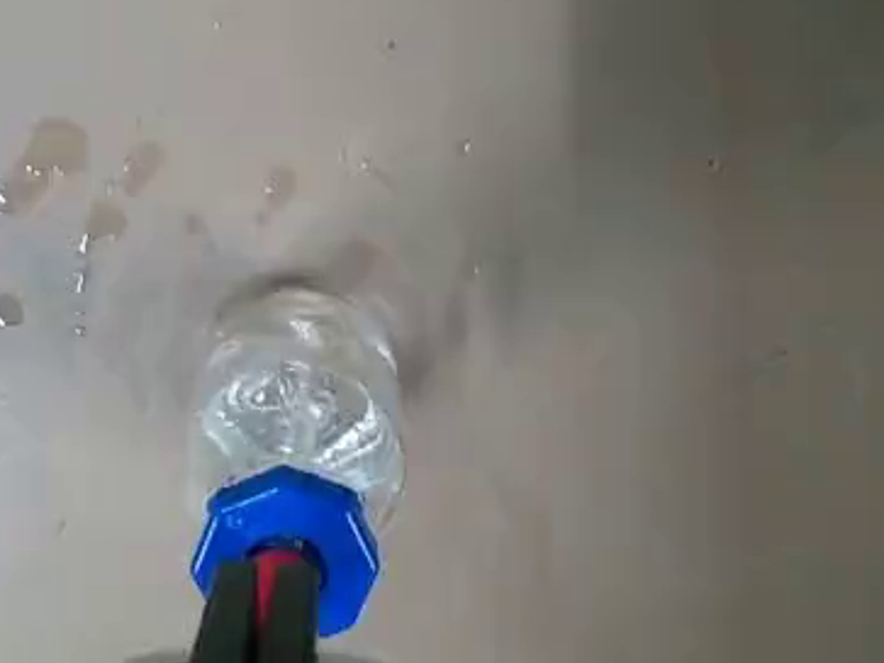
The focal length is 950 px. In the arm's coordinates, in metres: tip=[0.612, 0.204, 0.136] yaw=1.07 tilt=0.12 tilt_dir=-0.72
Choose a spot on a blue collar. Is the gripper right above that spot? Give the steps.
Blue collar: at (286, 530)
Where the gripper would land: (279, 543)
Gap right in the image ≈ 0.002 m
Gap up in the image ≈ 0.003 m
Image right, in the arm's axes = (cos(yaw), sin(yaw)) = (cos(1.07), sin(1.07)) = (0.480, 0.877)
Image up, in the arm's axes = (-sin(yaw), cos(yaw)) = (-0.877, 0.480)
Move = gap right × image right + gap up × image up = 0.002 × (0.480, 0.877) + 0.003 × (-0.877, 0.480) = (-0.002, 0.003) m
Goal = tip + move = (0.612, 0.204) + (-0.002, 0.003) = (0.610, 0.207) m
Distance to move = √((-0.002)² + 0.003²) = 0.004 m
Lined up (within 0.02 m)? 0.004 < 0.02, so yes
